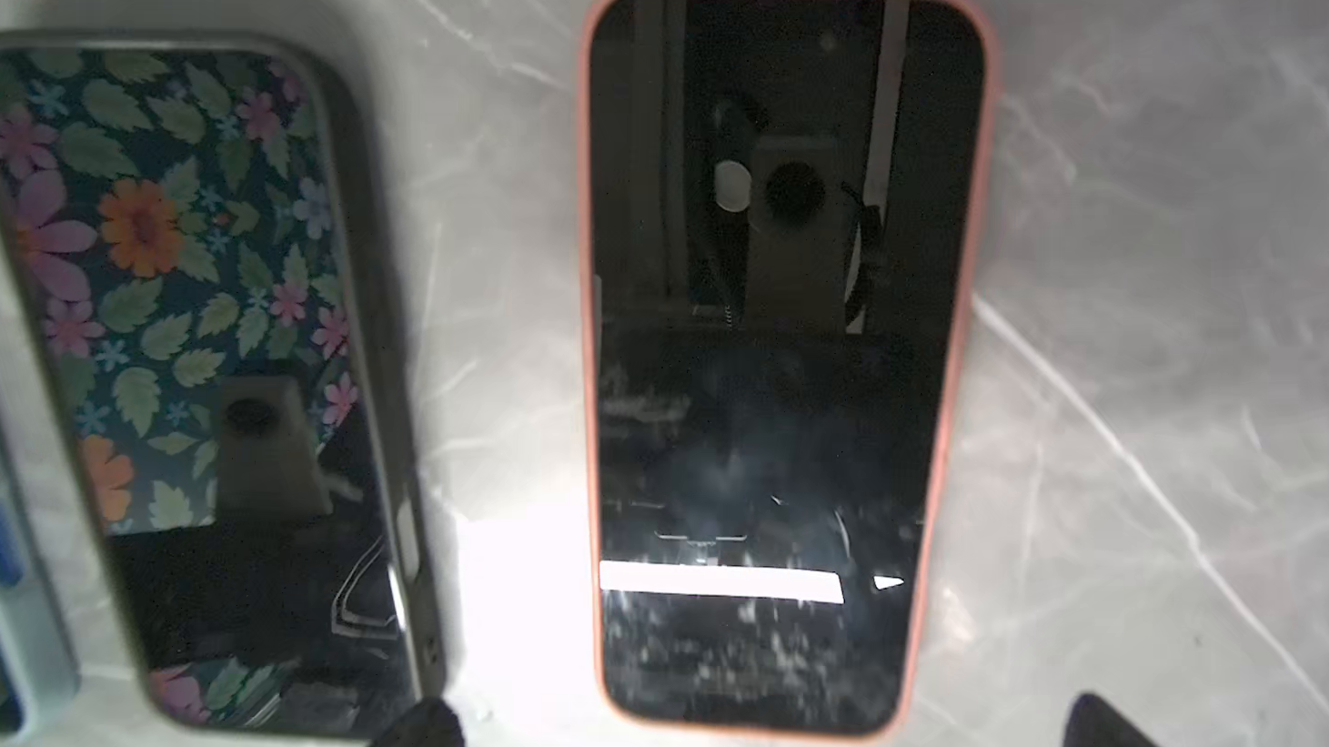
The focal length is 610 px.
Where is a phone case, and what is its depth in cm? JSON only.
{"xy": [173, 189], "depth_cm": 11.8}
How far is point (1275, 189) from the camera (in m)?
0.119
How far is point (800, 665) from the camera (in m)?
0.140
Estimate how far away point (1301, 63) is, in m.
0.113
